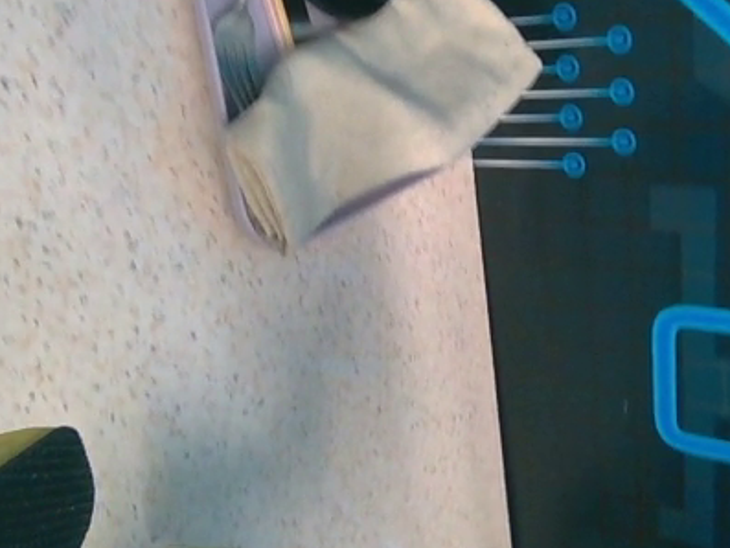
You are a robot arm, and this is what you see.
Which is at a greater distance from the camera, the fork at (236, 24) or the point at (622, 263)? the point at (622, 263)
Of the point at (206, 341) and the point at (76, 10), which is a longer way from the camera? the point at (206, 341)
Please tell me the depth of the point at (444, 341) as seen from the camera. 570 millimeters
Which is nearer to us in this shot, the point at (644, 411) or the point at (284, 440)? the point at (284, 440)
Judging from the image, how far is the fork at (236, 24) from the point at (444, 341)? 310 millimeters
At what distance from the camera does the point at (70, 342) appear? 314 millimeters
